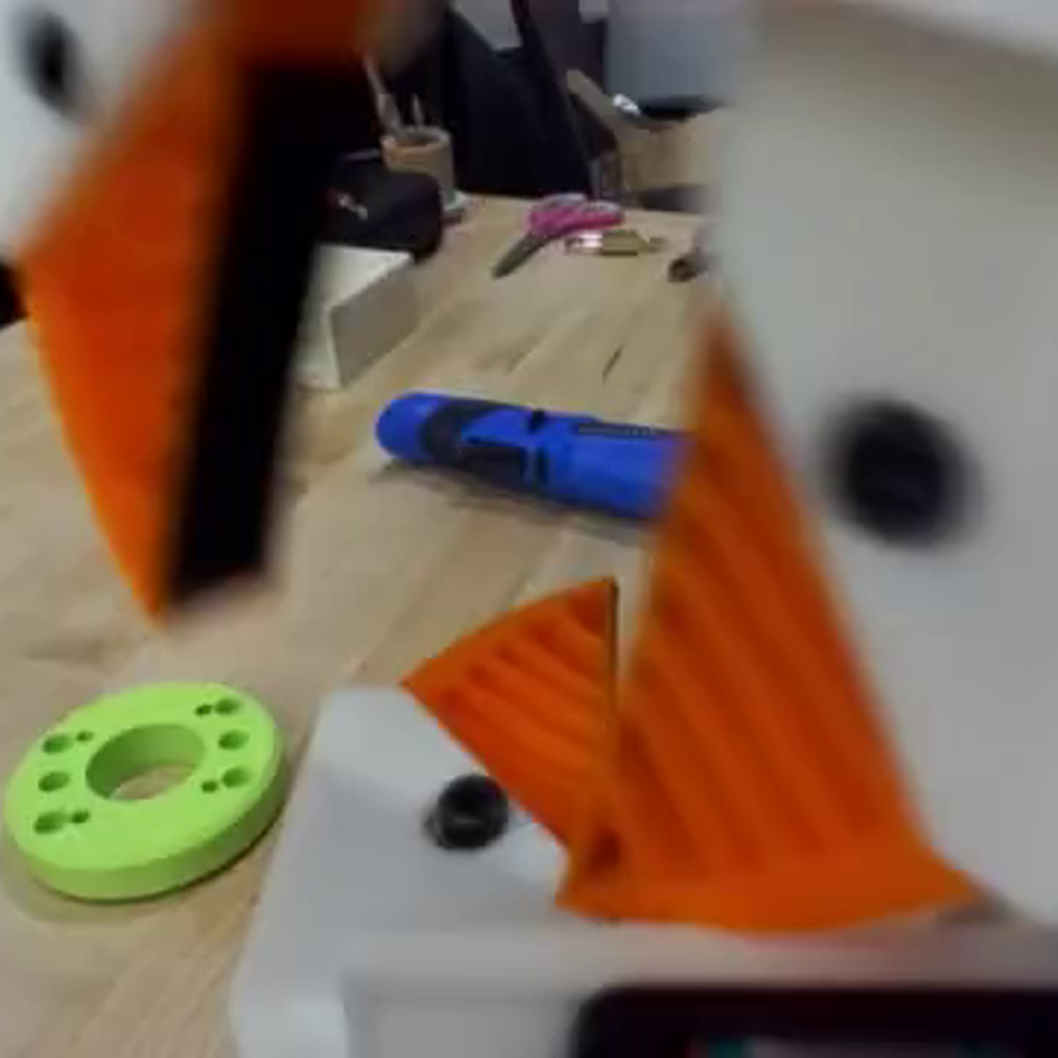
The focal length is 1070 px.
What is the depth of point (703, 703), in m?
0.108
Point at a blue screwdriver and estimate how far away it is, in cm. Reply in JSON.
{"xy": [542, 456], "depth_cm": 52.4}
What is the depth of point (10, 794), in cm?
35.0
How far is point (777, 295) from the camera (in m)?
0.080
